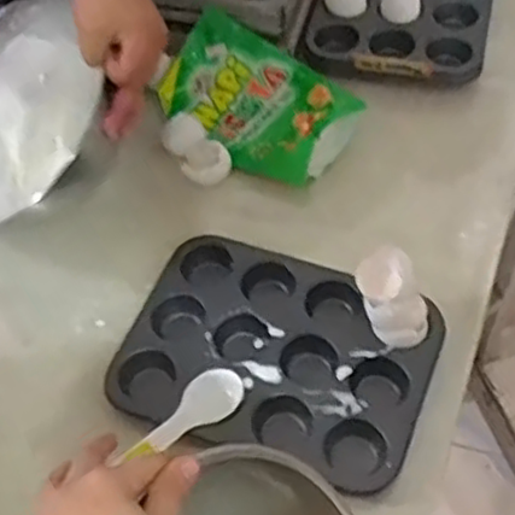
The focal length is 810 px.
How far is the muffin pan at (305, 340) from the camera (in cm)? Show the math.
Edges: (136, 316), (421, 410)
Real size ≈ 25.5 cm
Size in the image = √((421 − 136)² + (410 − 316)²) = 300 px
Distance from the camera = focal length × real size ÷ size in the image = 810 × 25.5 ÷ 300 = 68.8 cm
